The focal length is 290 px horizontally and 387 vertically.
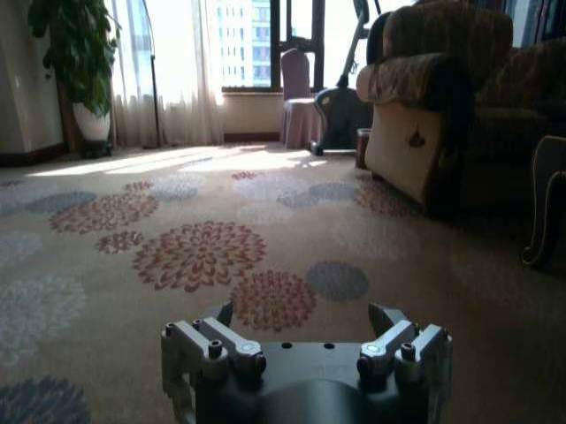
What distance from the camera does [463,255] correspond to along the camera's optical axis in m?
1.29

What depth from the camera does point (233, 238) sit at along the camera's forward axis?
140.4 centimetres

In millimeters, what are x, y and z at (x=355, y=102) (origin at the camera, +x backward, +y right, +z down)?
(-3167, 766, -923)

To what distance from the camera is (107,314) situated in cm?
93.7

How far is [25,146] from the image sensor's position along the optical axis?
261.6cm

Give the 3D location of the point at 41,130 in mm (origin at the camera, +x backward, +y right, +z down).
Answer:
(-2796, -2410, -616)

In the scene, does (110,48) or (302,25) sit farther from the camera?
(302,25)

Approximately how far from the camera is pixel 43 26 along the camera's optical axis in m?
2.55

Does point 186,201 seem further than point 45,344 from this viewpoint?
Yes

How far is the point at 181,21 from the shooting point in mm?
3389

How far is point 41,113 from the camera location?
2.80 m

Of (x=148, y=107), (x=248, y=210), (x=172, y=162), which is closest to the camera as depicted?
(x=248, y=210)

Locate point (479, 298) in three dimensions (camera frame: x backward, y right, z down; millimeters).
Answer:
(-1024, 695, 228)

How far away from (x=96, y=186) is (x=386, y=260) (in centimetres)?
204.9

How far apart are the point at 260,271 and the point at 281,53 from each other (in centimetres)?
326.0

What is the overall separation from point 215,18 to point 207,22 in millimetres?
156

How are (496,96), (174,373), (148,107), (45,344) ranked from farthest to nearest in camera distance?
(148,107) → (496,96) → (45,344) → (174,373)

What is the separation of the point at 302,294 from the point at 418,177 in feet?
3.40

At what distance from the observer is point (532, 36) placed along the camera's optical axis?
290.3cm

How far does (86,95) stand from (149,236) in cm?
202.0

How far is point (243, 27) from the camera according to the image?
3714mm

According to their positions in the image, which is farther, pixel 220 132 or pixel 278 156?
pixel 220 132

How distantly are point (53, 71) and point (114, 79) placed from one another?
55.7cm
